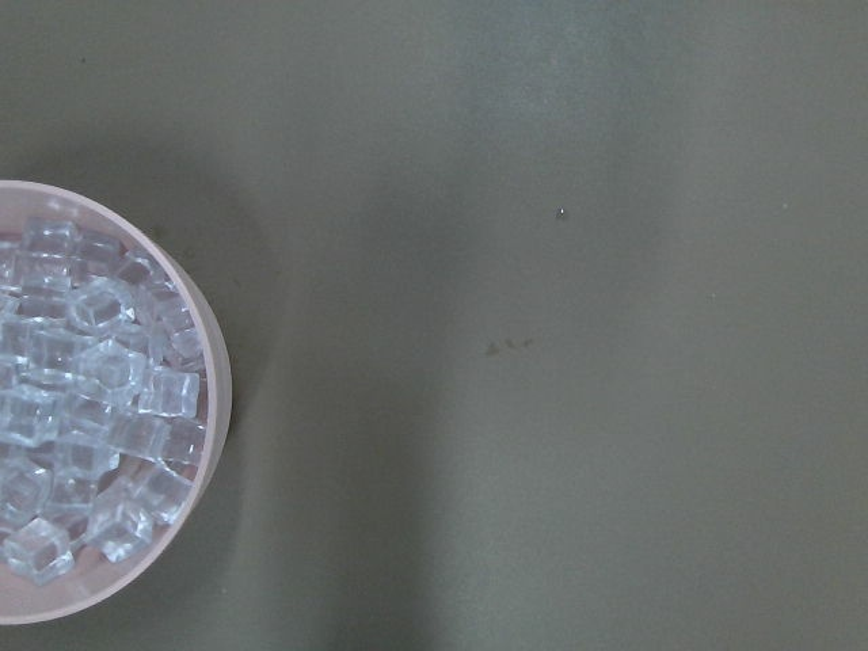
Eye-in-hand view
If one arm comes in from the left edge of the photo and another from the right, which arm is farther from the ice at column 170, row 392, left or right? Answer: Right.
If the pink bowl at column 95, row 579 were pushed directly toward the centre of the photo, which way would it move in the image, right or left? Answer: Right.
